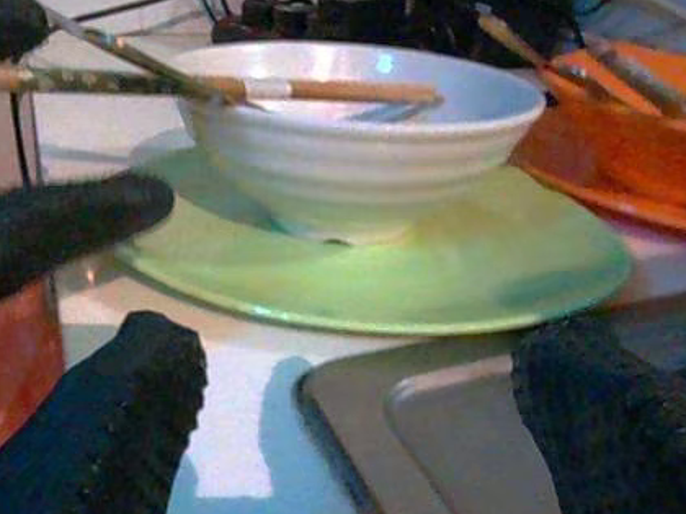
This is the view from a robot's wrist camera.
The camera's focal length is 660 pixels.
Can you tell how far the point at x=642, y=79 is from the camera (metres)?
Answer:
0.263 metres, roughly.
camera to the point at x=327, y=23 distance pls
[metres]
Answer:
Approximately 0.560 metres.
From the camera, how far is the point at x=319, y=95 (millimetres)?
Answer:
Estimated at 269 millimetres.
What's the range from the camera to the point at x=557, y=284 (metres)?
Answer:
Roughly 0.250 metres.
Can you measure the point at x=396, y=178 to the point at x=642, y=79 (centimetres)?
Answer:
It's about 11.1 centimetres.
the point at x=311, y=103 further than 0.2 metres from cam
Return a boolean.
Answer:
true
